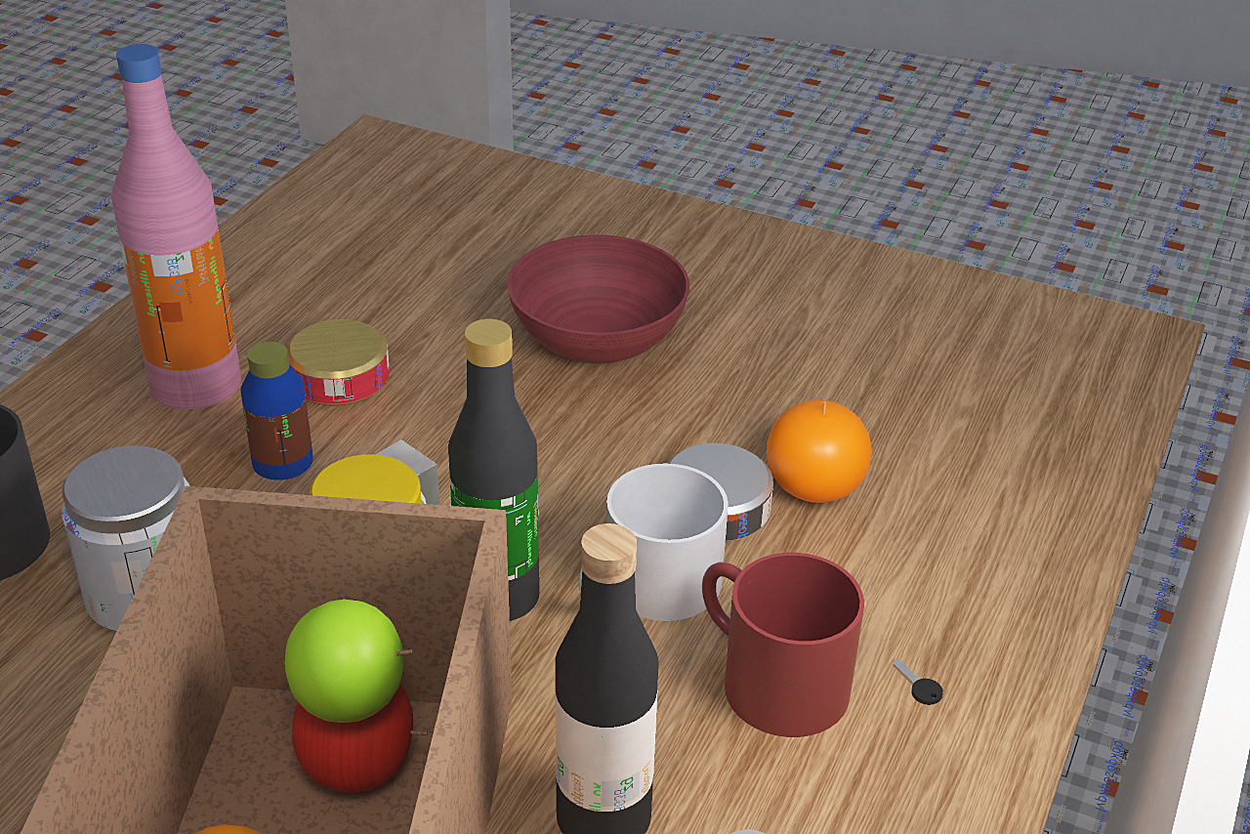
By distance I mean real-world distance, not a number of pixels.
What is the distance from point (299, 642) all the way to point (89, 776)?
140 mm

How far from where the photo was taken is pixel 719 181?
10.245 feet

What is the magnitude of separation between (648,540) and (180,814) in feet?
1.15

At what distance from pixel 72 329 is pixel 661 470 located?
1.79m

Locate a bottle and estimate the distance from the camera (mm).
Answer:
[605,696], 905 mm

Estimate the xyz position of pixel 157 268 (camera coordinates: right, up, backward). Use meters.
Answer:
(-0.363, 0.116, -1.249)

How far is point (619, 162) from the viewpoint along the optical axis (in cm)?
317.3

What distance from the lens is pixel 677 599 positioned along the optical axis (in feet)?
3.73

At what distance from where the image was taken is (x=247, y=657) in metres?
1.07

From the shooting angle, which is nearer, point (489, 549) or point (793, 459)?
point (489, 549)

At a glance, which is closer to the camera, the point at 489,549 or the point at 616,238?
the point at 489,549

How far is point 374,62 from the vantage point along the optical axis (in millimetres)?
3028

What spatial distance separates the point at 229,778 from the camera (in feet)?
3.37

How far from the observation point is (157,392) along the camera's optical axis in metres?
1.33

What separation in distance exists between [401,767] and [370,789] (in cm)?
3.7

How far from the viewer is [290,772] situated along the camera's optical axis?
103.1 cm

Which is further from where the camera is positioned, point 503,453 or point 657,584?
point 657,584

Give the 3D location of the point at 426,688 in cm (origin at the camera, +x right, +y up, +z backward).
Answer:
(-13.3, -18.2, -107.3)
